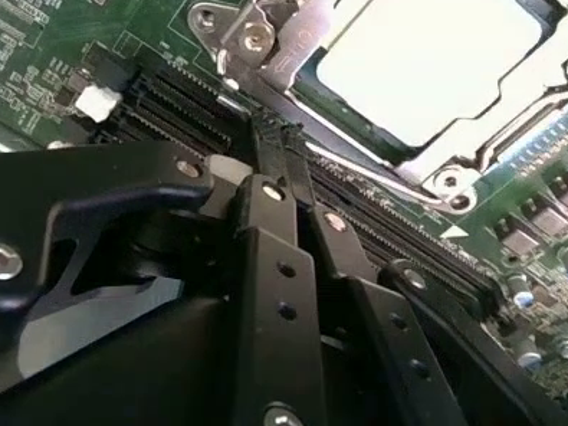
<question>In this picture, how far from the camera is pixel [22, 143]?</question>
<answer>16.2 centimeters.</answer>
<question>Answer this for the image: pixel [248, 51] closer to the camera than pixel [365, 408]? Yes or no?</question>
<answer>No.</answer>
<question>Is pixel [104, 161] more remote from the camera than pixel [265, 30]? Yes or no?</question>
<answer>No.</answer>
